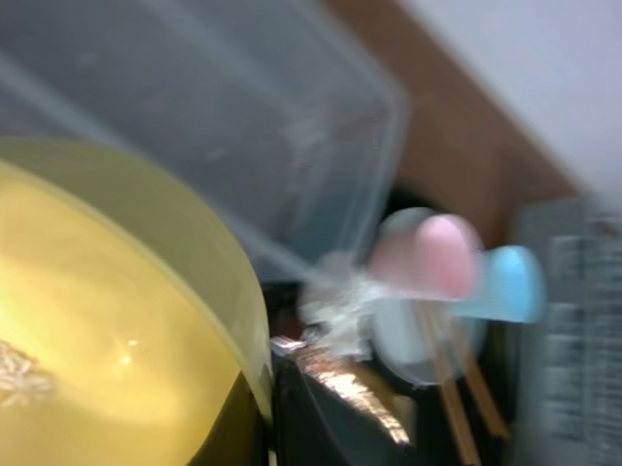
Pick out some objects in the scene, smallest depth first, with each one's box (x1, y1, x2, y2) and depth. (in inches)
crumpled clear plastic: [298, 252, 389, 360]; 13.1 in
shiny metallic wrapper: [271, 337, 411, 445]; 14.3 in
pink cup: [368, 215, 481, 300]; 14.5 in
blue cup: [446, 246, 544, 322]; 16.5 in
wooden chopsticks: [415, 302, 481, 466]; 16.5 in
wooden chopsticks: [433, 308, 509, 439]; 18.0 in

